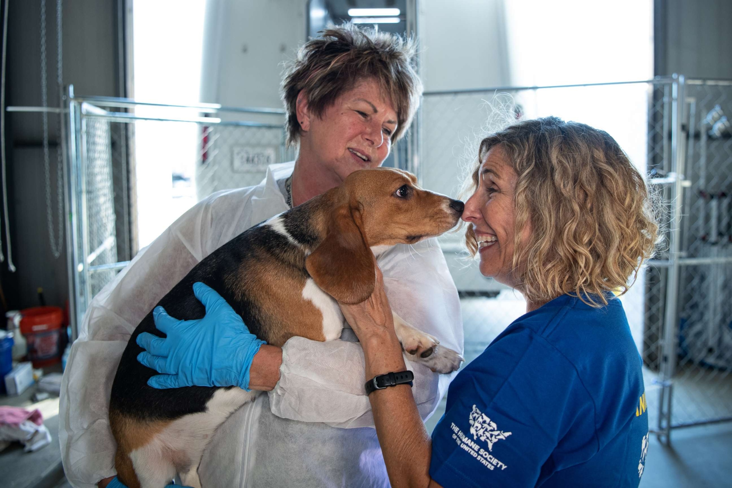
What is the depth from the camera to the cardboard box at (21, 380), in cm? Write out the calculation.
Edges: (18, 363), (18, 395)
Physical span across the view ≈ 29.2 cm
Span in the image = 395 − 363 = 32 px
Focal length ≈ 450 px
Distance = focal length × physical span / span in the image = 450 × 29.2 / 32 = 410.6 cm
